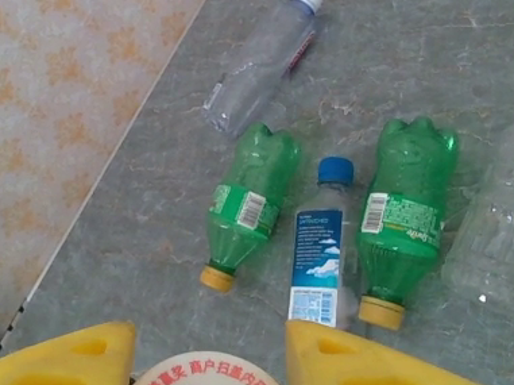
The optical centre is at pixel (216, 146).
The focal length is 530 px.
(1) Tell me the coordinates of the green bottle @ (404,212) in the camera's frame of reference, where the axes are x right, y down, z forward, in inches.
Solution: (5.4, 1.9, 15.0)
